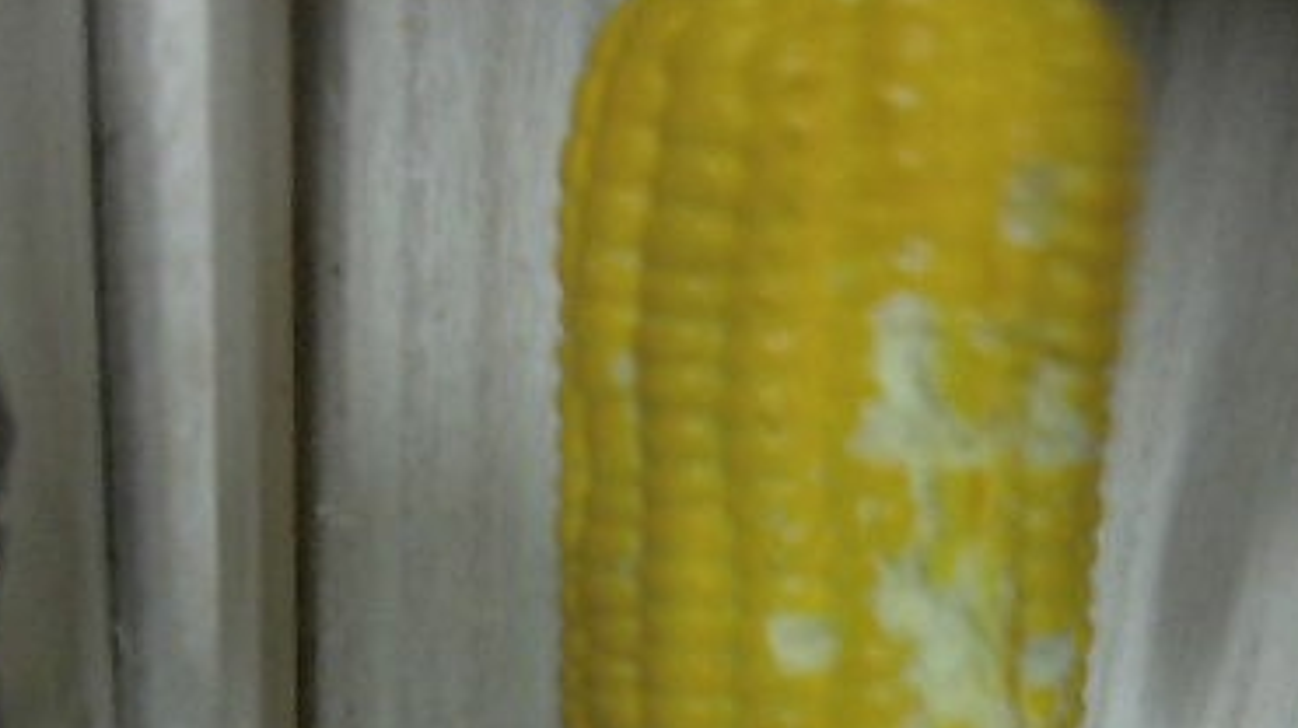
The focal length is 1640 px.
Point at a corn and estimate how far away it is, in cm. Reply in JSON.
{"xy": [851, 166], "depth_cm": 11.4}
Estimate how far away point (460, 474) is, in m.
0.179
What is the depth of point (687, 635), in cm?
12.5
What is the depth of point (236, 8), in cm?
13.4
